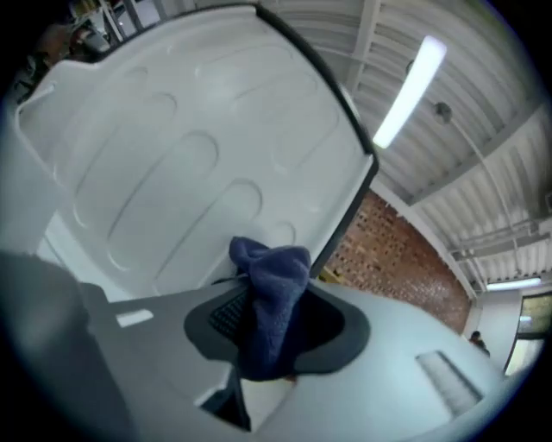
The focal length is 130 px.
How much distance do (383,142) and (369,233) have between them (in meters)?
1.15

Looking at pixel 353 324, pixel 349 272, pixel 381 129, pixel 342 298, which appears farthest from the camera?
pixel 349 272

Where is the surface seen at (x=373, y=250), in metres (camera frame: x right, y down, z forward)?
(1.298, 0.464, 1.483)

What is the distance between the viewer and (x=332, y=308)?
0.07 meters

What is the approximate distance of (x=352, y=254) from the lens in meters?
1.51

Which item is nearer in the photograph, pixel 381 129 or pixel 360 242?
pixel 381 129

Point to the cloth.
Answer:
(272, 276)

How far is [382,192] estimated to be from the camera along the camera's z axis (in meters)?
1.67

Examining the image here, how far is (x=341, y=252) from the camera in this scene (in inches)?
60.28

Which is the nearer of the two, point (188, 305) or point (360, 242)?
point (188, 305)

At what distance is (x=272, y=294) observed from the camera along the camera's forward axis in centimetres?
8.0

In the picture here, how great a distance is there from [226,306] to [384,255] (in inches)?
82.53

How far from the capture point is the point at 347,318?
52mm

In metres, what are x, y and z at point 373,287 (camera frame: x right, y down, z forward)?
(1.273, 0.944, 1.354)

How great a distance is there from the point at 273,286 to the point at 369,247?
192.7cm

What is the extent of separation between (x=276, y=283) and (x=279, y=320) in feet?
0.09

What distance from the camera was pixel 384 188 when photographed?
1.68 meters

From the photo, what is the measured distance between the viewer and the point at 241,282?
0.09 m
